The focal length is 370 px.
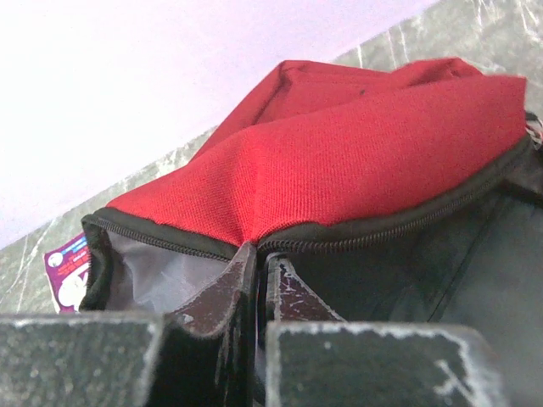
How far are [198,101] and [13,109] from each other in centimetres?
23.7

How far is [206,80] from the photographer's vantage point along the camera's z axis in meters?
0.523

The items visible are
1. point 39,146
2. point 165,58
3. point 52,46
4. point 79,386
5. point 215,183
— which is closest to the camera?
point 79,386

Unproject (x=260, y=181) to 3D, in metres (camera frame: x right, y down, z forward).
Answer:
(-0.005, -0.009, 0.151)

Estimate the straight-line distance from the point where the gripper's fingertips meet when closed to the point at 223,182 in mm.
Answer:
34

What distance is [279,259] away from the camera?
12.1 centimetres

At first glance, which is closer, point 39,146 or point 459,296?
point 459,296

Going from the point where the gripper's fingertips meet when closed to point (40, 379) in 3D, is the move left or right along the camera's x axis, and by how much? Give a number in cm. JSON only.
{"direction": "left", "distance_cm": 1.8}

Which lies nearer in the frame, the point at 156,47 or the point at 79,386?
the point at 79,386

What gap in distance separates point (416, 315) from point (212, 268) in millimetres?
180

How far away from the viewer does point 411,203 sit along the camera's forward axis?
0.150 m

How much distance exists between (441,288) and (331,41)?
0.391m

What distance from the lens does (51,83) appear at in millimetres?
461

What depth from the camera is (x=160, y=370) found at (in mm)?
33

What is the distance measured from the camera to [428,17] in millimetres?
507

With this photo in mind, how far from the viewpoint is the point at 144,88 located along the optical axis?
0.506 meters

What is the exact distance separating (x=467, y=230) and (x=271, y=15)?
14.03 inches

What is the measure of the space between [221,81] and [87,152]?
0.772ft

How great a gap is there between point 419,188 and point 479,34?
17.10 inches

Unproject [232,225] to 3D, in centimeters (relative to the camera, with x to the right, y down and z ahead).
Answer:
(-1.6, 0.9, 14.8)

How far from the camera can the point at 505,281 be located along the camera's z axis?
0.265m

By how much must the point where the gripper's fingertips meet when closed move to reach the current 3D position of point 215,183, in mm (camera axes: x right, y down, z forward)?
(-22, -27, 9)

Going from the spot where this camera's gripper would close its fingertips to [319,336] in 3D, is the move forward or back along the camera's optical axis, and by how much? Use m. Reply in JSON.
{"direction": "back", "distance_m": 0.116}

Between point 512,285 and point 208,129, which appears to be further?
point 208,129

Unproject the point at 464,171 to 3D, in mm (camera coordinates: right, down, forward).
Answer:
(85, -14, 159)

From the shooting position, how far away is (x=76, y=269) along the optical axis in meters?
0.556

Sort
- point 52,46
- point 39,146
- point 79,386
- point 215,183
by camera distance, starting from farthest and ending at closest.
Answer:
point 39,146, point 52,46, point 215,183, point 79,386
